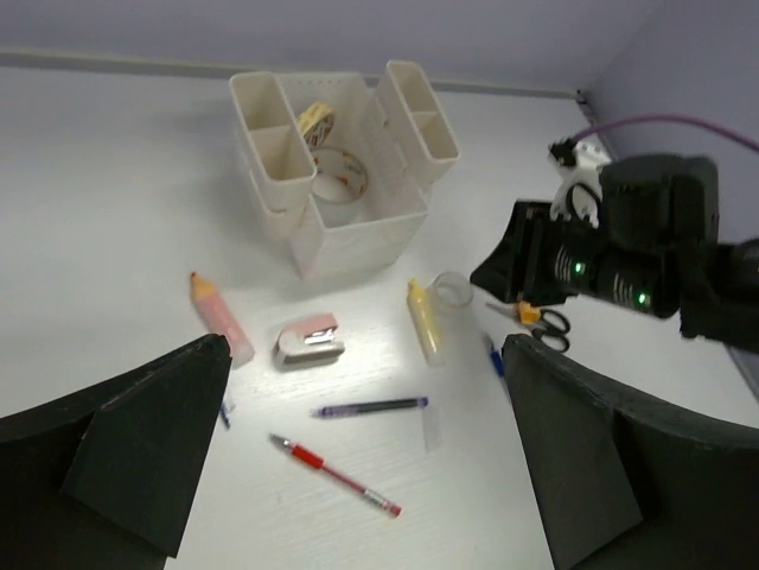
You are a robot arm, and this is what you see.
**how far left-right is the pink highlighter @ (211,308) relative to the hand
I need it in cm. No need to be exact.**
left: 16 centimetres

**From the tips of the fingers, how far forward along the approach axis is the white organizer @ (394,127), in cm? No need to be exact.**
36 centimetres

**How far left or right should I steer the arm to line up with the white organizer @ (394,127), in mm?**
right: 19 millimetres

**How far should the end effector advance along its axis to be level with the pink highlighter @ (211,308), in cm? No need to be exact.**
18 centimetres

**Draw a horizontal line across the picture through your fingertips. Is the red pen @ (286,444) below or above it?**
below

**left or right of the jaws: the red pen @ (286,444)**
left

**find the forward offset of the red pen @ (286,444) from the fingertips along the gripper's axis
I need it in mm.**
71 millimetres

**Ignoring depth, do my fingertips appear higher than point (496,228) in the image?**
no

